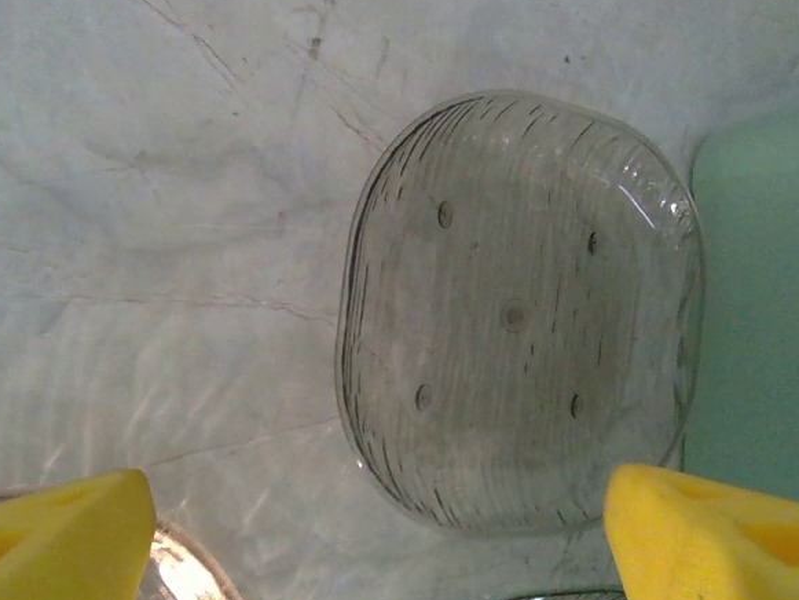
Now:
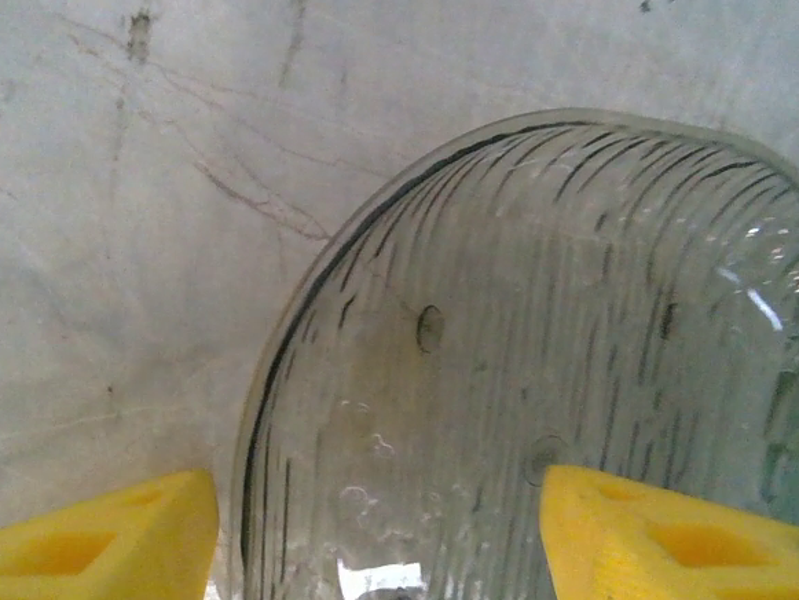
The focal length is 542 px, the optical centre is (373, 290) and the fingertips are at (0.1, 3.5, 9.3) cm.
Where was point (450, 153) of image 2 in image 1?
[454, 103]
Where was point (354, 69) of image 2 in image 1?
[410, 73]
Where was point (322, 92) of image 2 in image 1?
[395, 82]
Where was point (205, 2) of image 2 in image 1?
[344, 35]
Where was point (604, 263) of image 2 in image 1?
[549, 197]
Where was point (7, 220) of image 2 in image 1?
[249, 121]
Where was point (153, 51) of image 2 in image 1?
[320, 54]
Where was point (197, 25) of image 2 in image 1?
[340, 45]
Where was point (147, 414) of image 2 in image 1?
[296, 231]
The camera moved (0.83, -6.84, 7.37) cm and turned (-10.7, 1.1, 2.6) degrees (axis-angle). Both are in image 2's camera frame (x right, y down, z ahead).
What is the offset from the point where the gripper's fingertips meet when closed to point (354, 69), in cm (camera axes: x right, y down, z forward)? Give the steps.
In image 1: (410, 73)
Lens distortion: small
With the camera's turn undone = (410, 73) rotated by (10.7, -1.1, -2.6) degrees = (389, -57)
Parallax in y = -57 - 69 = -126 px
Pixels from centre = -57 - 290 = -347 px
Depth = (focal length * move down - pixels from centre * move ahead) / parallax = (542 * (-6.84) - (-347) * 7.37) / (-126) = (-3707.28 - (-2557.39)) / (-126) = -1149.89 / (-126) = 9.1 cm
Right of the camera = (x - centre x) * depth / focal length = (354 - 373) * 9.1 / 542 = -0.3 cm
Down from the camera = (y - centre y) * depth / focal length = (69 - 290) * 9.1 / 542 = -3.7 cm
From the fingertips = (right, down, depth) - fingertips = (-0.3, -3.7, 9.1) - (0.1, 3.5, 9.3) = (-0.4, -7.2, -0.2) cm
Would the fingertips close on that exact spot? no
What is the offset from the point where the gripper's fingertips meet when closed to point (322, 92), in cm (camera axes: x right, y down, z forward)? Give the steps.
In image 1: (395, 82)
Lens distortion: small
With the camera's turn undone = (395, 82) rotated by (10.7, -1.1, -2.6) degrees = (373, -45)
Parallax in y = -45 - 92 = -137 px
Pixels from centre = -45 - 290 = -335 px
Depth = (focal length * move down - pixels from centre * move ahead) / parallax = (542 * (-6.84) - (-335) * 7.37) / (-137) = (-3707.28 - (-2468.95)) / (-137) = -1238.33 / (-137) = 9.0 cm
Right of the camera = (x - centre x) * depth / focal length = (322 - 373) * 9.0 / 542 = -0.8 cm
Down from the camera = (y - centre y) * depth / focal length = (92 - 290) * 9.0 / 542 = -3.3 cm
From the fingertips = (right, down, depth) - fingertips = (-0.8, -3.3, 9.0) - (0.1, 3.5, 9.3) = (-0.9, -6.8, -0.3) cm
Would the fingertips close on that exact spot? no
